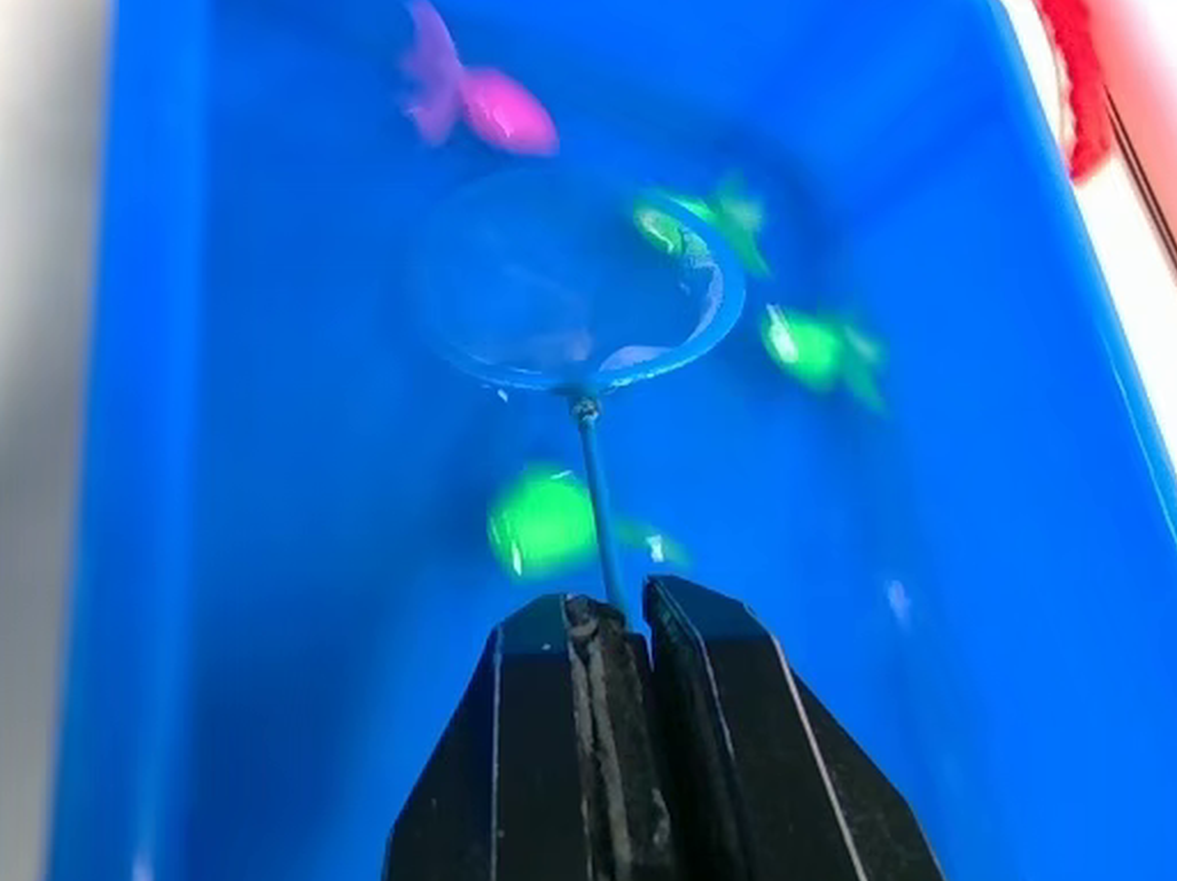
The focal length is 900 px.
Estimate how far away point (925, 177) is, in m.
0.21
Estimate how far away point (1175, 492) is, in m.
0.17
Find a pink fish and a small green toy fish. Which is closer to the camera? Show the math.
Pink fish: pixel (496, 106), depth ≈ 19.4 cm
Small green toy fish: pixel (822, 354), depth ≈ 22.1 cm
Comparison: 19.4 < 22.1
Answer: pink fish
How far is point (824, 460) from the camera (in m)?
0.21
